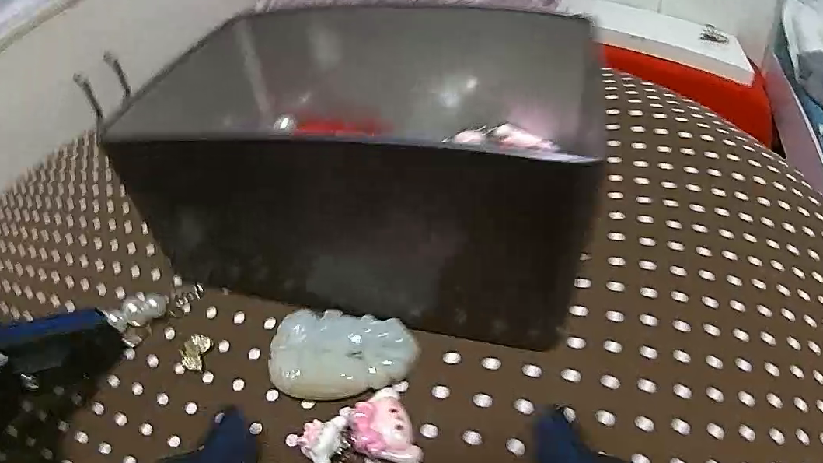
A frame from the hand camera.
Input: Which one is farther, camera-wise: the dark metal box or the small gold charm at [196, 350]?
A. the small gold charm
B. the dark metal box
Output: A. the small gold charm
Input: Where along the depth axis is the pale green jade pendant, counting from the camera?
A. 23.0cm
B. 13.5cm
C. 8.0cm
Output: B. 13.5cm
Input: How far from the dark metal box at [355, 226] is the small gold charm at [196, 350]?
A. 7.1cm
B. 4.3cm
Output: A. 7.1cm
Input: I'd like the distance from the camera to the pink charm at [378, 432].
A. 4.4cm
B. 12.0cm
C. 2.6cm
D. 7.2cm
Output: B. 12.0cm
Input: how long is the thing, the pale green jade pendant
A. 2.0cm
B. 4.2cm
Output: B. 4.2cm
